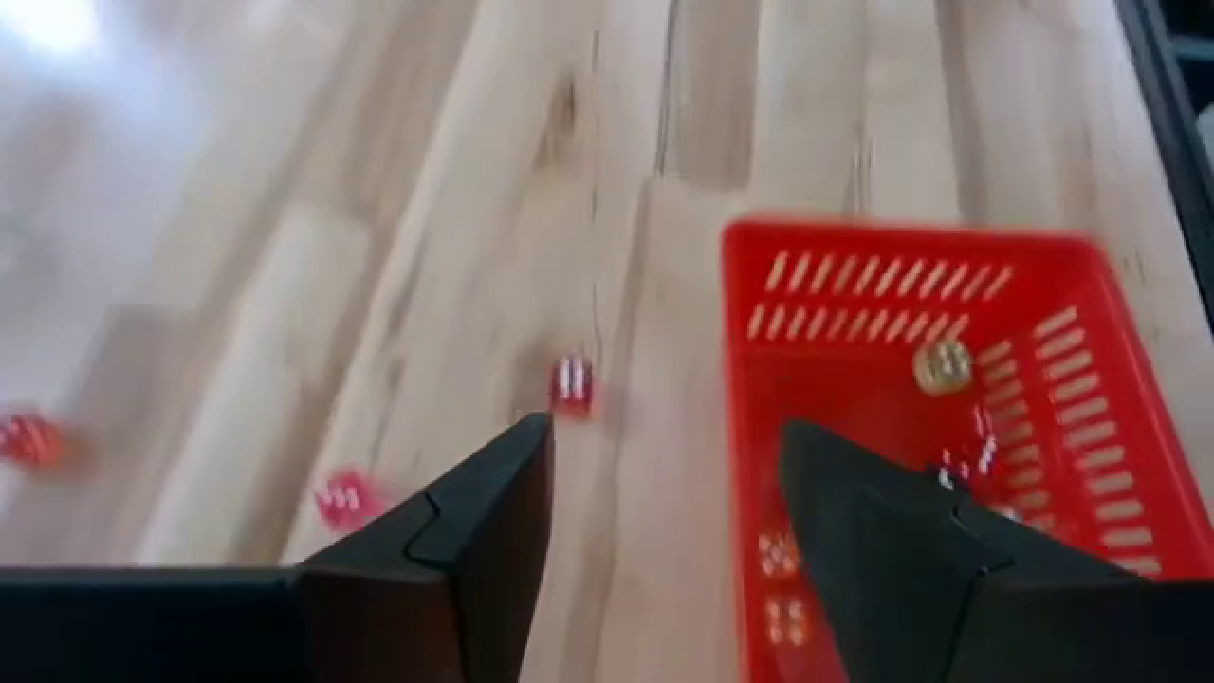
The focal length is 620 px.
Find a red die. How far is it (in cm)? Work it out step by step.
Position in the image: (571, 391)
Edges: (571, 355), (571, 416)
Span in pixels = 416 − 355 = 61 px
Real span ≈ 2.1 cm
Distance from the camera = focal length × real span / span in pixels = 620 × 2.1 / 61 = 21.3 cm
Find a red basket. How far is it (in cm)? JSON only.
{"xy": [845, 295], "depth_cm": 19.7}
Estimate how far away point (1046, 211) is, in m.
0.259
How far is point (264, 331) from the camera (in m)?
0.216
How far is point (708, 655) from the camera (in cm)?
18.2
